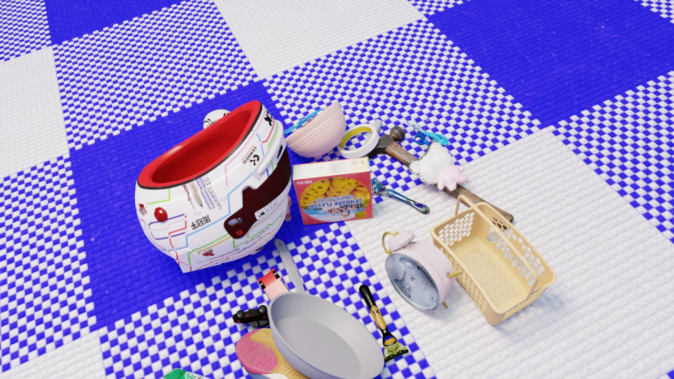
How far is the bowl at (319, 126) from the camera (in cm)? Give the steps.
Opposite edges: (289, 147), (343, 110)
Actual size: about 14.2 cm
Size in pixels = sqrt((343 - 289)^2 + (147 - 110)^2) = 65 px
Focal length: about 480 px
Distance from the camera = focal length * actual size / size in pixels = 480 * 14.2 / 65 = 104.9 cm
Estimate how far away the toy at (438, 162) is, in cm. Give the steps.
Opposite edges: (429, 144), (466, 181)
Actual size: about 10.3 cm
Size in pixels = sqrt((466 - 429)^2 + (181 - 144)^2) = 52 px
Distance from the camera = focal length * actual size / size in pixels = 480 * 10.3 / 52 = 95.1 cm
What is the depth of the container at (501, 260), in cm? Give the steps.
Opposite edges: (459, 195), (538, 297)
Actual size: about 21.4 cm
Size in pixels = sqrt((538 - 459)^2 + (297 - 195)^2) = 129 px
Distance from the camera = focal length * actual size / size in pixels = 480 * 21.4 / 129 = 79.6 cm
